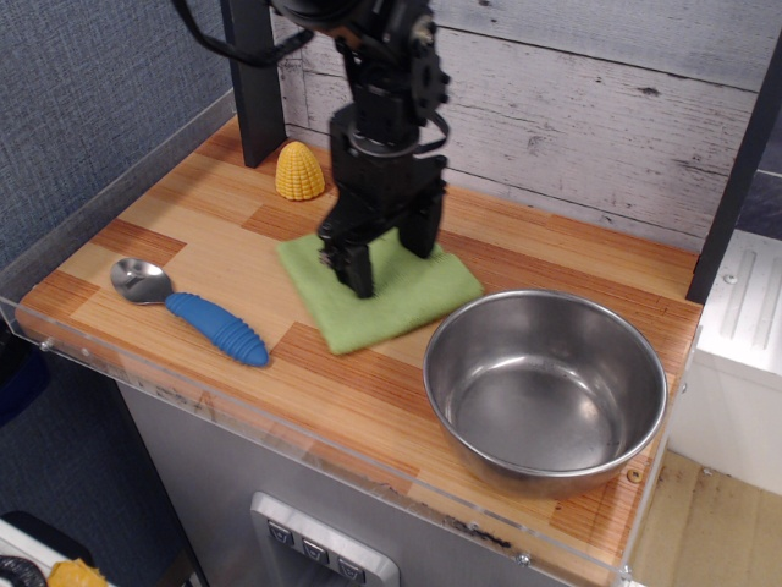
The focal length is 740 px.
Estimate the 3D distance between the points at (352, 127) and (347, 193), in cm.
4.5
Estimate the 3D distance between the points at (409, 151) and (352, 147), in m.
0.036
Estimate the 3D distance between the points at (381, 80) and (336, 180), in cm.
8.5
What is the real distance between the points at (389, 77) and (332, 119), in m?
0.054
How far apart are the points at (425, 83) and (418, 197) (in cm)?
9.8
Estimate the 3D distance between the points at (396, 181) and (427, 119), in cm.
4.3
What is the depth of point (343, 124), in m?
0.424
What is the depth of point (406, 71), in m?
0.395
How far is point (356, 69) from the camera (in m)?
0.400
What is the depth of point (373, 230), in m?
0.455
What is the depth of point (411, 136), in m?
0.413
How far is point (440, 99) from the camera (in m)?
0.412
